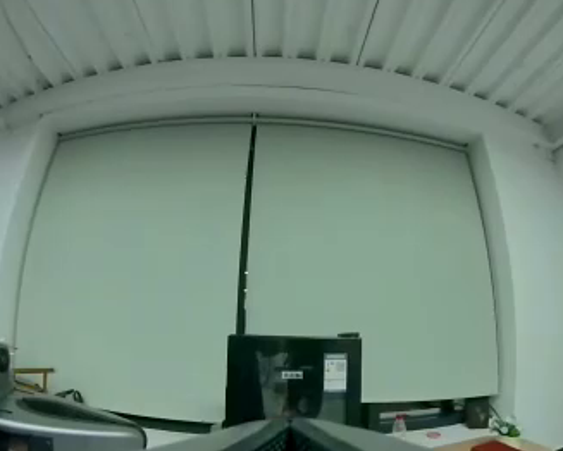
From the camera's viewpoint, the farther of the surface at [195, 148] and the surface at [310, 283] is the surface at [195, 148].
The distance between the lens and the surface at [474, 205] is 1.74 m.
The surface at [284, 221] appears at a camera distance of 1.66 m.
The camera sees the surface at [513, 353] at a depth of 1.16 m.
The estimated distance from the surface at [284, 221] to the surface at [310, 283] is 0.43 m.
The distance from the camera to the surface at [190, 260] is 1.54 m.
